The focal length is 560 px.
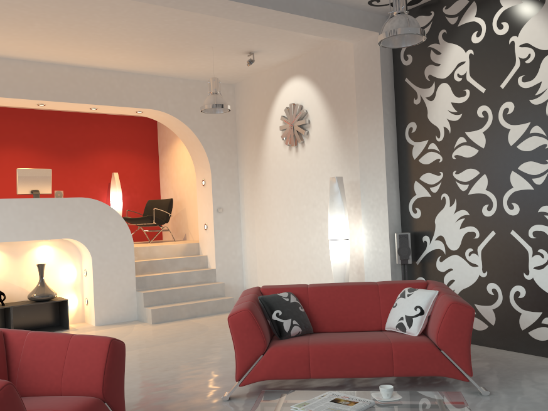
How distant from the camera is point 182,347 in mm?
5925

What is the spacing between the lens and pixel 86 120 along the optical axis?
34.4 ft

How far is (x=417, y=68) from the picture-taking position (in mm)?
5955

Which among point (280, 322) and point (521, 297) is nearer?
point (280, 322)

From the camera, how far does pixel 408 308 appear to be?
435 cm

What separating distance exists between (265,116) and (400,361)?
5.01m

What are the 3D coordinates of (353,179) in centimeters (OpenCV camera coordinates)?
(97, -32, 678)

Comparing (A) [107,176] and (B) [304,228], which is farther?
(A) [107,176]

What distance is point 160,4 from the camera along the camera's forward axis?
5.01 metres

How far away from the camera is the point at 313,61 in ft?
24.0

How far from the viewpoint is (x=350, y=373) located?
3991 millimetres

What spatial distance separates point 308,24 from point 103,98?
3325mm

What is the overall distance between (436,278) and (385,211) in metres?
0.89

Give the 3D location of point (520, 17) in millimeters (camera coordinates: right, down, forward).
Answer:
(2193, -1674, 5018)

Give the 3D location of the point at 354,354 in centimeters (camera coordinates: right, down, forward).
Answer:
(58, 107, 399)

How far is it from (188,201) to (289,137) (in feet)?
10.9

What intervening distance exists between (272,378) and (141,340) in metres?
2.80

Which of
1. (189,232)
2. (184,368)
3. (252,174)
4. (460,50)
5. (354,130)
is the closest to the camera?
(184,368)

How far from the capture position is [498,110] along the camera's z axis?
5.21 m

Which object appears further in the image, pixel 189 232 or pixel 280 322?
pixel 189 232

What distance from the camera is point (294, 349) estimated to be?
4.04 metres

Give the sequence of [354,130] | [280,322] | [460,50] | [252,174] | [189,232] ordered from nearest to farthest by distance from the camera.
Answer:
[280,322], [460,50], [354,130], [252,174], [189,232]

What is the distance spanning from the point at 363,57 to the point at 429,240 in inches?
85.5
